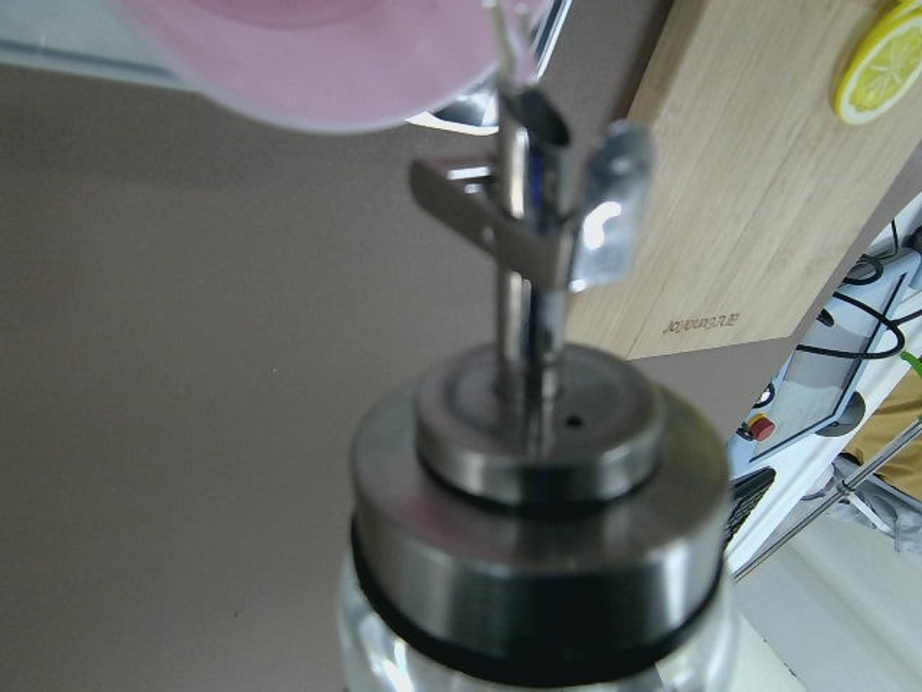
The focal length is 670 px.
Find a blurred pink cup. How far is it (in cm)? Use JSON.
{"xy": [333, 58], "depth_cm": 11.5}
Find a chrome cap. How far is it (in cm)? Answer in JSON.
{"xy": [538, 512], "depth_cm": 11.6}
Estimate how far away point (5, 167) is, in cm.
19.3
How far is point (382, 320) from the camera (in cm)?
30.5
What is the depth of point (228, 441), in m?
0.305
